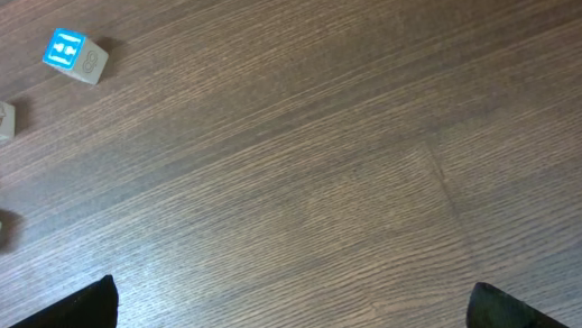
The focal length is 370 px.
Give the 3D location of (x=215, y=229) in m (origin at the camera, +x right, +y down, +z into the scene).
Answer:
(-0.056, 0.049, 0.271)

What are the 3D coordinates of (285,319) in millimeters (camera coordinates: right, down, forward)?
(-4, 108, 251)

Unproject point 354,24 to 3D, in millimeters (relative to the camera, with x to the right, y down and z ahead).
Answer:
(51, -111, 289)

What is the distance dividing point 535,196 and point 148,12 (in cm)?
33.9

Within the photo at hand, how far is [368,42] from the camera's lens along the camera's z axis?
0.28 m

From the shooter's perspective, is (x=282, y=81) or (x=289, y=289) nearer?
(x=289, y=289)

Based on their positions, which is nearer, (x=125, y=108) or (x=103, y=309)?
(x=103, y=309)

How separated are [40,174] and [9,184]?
30mm

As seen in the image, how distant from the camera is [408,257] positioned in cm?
24.7

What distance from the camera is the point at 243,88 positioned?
0.29 metres

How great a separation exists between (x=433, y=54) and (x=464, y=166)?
0.289 ft

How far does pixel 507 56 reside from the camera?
0.868 feet

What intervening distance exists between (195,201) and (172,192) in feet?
0.07

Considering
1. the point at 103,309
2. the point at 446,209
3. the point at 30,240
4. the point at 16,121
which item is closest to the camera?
the point at 103,309

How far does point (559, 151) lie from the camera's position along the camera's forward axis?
0.806 feet

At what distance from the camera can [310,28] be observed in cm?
29.4

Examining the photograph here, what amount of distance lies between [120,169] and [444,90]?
25.9cm

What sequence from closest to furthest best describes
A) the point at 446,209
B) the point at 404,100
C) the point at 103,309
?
the point at 103,309, the point at 446,209, the point at 404,100

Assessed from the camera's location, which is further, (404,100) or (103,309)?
(404,100)

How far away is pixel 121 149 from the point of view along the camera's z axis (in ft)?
0.98

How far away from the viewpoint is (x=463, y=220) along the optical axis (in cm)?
24.6

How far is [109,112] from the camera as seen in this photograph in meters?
0.31

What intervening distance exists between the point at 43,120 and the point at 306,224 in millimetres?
247
